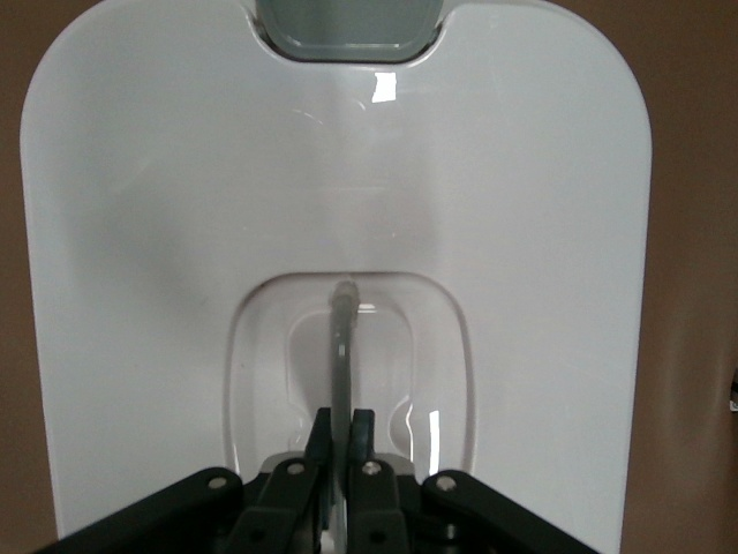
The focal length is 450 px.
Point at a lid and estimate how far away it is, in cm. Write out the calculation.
Pixel: (173, 231)
Endpoints: (30, 259), (643, 279)
Size in pixels = sqrt((643 - 30)^2 + (279 - 259)^2) = 613 px
Actual size: about 22.6 cm
Distance = focal length * actual size / size in pixels = 450 * 22.6 / 613 = 16.6 cm
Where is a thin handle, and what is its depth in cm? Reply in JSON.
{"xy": [340, 346], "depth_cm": 15.9}
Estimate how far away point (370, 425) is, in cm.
14.9
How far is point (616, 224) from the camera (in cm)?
16.7
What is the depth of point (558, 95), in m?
0.158
